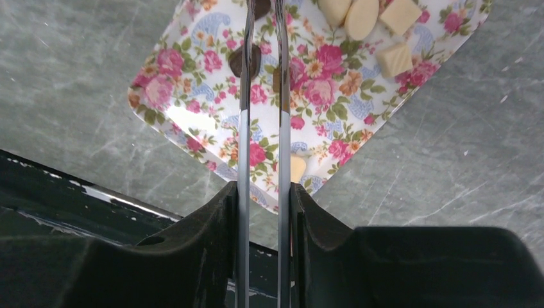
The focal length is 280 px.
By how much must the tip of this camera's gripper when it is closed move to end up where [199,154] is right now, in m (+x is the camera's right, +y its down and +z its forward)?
(-0.076, -0.017, 0.142)

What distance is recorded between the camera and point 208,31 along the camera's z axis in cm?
25.8

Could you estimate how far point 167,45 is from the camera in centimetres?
25.5

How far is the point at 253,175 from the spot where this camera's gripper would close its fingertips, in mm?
164

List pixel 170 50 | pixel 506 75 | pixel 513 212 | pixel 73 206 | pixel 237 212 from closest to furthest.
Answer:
1. pixel 237 212
2. pixel 170 50
3. pixel 506 75
4. pixel 73 206
5. pixel 513 212

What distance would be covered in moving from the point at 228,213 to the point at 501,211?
0.394 m

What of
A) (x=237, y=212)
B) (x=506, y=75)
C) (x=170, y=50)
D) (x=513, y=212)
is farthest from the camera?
(x=513, y=212)

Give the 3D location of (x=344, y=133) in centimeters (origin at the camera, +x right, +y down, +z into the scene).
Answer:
(7.3, -2.1, 29.9)

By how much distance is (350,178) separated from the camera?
0.322m

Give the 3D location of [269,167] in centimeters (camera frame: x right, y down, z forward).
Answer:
(-0.8, 1.7, 30.9)

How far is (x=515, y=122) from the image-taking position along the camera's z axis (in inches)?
12.02

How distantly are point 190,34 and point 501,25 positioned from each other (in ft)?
0.987

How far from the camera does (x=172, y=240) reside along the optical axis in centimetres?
7.4

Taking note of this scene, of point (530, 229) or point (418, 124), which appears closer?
point (418, 124)

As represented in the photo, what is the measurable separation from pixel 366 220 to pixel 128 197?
286mm

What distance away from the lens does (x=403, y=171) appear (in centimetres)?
32.1

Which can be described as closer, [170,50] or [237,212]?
[237,212]

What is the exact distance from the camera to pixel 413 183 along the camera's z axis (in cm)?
32.8

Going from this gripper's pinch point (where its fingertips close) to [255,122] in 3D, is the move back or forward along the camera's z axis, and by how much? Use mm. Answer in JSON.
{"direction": "forward", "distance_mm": 141}

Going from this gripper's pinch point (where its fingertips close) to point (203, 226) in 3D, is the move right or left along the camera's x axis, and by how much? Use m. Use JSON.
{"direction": "left", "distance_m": 0.017}

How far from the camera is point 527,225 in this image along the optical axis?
0.357m

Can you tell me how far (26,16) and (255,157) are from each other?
24.7 cm

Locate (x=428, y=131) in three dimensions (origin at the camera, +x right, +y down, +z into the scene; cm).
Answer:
(16.7, -2.4, 30.5)

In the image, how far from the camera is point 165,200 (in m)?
0.323

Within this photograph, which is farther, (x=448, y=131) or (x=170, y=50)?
(x=448, y=131)

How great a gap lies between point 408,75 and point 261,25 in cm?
15.3

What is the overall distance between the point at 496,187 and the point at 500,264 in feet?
1.271
